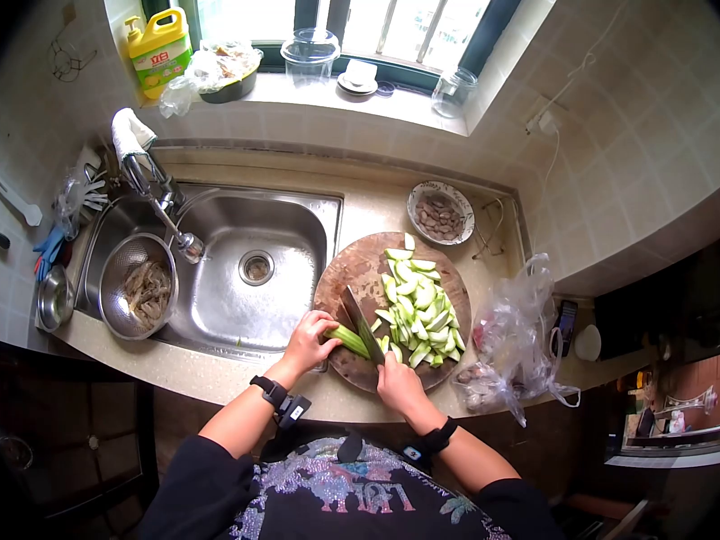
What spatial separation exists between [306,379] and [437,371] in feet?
0.88

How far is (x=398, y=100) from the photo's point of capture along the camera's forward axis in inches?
21.04

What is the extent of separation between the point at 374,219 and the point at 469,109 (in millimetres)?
354

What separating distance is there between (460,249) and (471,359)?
27.6 cm

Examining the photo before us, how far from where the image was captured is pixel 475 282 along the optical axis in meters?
0.66

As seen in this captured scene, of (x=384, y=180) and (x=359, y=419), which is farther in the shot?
(x=384, y=180)

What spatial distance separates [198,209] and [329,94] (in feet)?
1.44

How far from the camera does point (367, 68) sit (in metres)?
0.49

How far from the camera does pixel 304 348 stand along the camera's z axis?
0.45m

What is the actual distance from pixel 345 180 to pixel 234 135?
0.31 meters

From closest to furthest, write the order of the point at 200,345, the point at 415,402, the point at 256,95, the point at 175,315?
the point at 415,402
the point at 256,95
the point at 200,345
the point at 175,315

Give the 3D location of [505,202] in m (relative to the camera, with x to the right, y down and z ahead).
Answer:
(0.428, -0.195, 0.718)

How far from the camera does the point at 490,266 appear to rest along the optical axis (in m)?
0.68

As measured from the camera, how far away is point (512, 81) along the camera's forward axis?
0.37 meters

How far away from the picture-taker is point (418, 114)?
530 mm

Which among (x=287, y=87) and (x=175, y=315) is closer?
(x=287, y=87)

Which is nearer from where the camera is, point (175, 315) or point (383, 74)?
point (383, 74)

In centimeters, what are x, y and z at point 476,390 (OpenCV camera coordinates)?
(24.8, 26.4, 52.0)

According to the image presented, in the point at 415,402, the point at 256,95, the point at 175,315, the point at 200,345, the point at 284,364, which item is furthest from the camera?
the point at 175,315

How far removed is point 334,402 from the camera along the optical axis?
0.52m

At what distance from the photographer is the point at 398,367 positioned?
0.43 metres

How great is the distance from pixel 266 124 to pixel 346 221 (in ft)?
1.00

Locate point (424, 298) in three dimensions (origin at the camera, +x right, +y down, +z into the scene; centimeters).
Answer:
(13.0, 5.9, 55.1)
